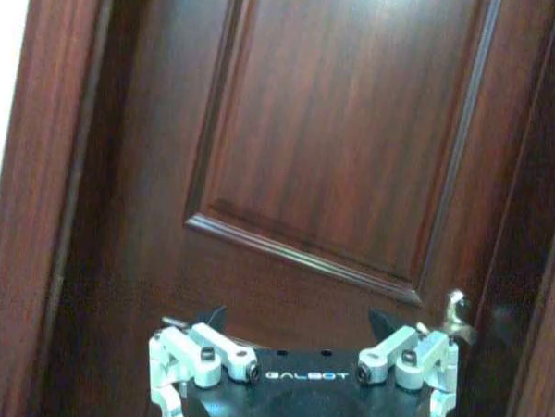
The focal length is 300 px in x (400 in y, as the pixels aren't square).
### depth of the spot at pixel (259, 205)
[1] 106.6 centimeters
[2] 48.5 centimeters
2

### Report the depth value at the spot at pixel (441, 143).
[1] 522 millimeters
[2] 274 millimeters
1

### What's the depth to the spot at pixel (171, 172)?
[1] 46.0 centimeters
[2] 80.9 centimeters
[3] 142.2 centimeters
1

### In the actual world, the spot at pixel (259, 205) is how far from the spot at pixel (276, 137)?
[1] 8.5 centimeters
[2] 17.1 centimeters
1

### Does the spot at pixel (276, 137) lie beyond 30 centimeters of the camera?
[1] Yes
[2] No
1

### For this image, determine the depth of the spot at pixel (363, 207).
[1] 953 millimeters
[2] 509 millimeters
2

